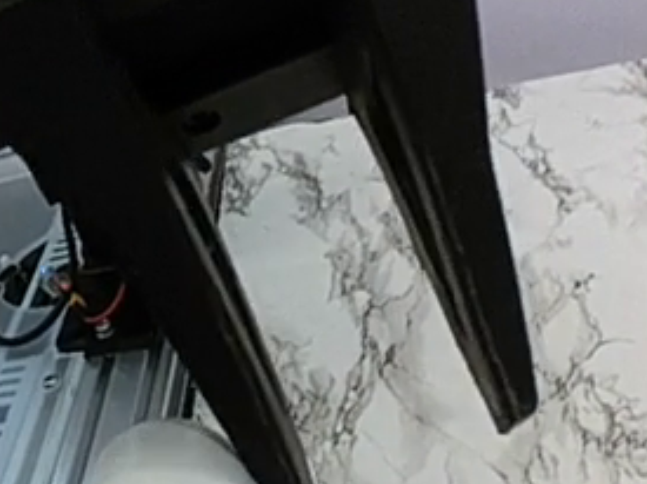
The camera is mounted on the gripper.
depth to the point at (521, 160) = 55 centimeters
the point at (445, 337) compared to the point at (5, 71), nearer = the point at (5, 71)
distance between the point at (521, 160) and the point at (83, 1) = 47 centimeters
